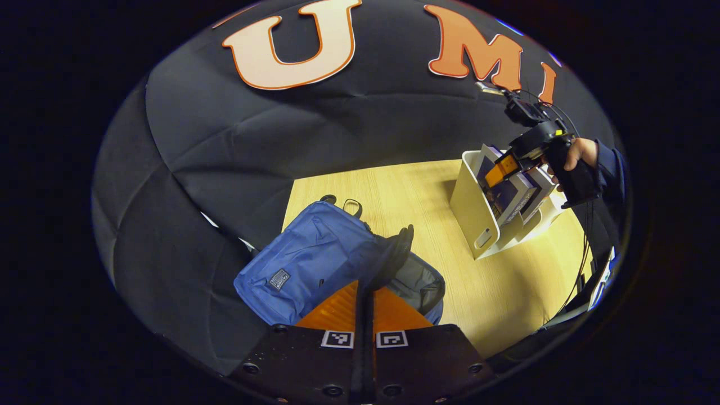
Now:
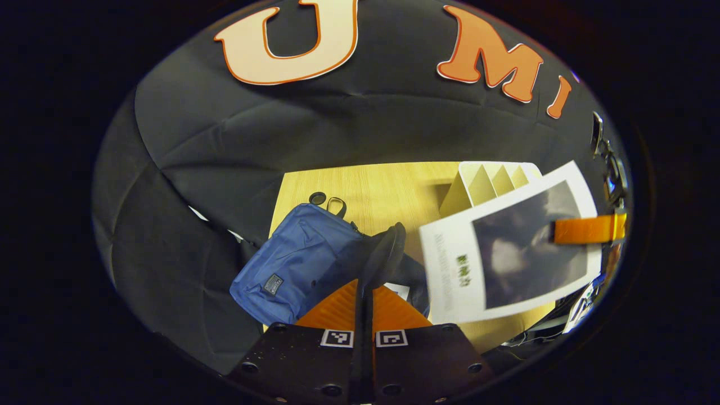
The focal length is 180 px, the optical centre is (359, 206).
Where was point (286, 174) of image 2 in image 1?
[295, 181]
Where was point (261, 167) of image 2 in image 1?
[272, 173]
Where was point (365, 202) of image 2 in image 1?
[376, 206]
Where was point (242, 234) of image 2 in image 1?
[253, 243]
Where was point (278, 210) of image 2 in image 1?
[289, 216]
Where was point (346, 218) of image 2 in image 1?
[362, 219]
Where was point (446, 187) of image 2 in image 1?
[453, 182]
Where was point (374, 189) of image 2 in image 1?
[383, 189]
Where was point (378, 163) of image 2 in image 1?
[386, 165]
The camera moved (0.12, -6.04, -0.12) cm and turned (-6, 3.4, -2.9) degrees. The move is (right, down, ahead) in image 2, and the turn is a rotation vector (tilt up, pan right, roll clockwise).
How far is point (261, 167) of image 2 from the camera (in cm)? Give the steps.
In image 1: (272, 173)
Lens distortion: too large to triangulate
Depth ≈ 56.5 cm
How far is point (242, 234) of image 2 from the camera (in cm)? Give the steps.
In image 1: (253, 243)
Lens distortion: too large to triangulate
Depth ≈ 73.2 cm
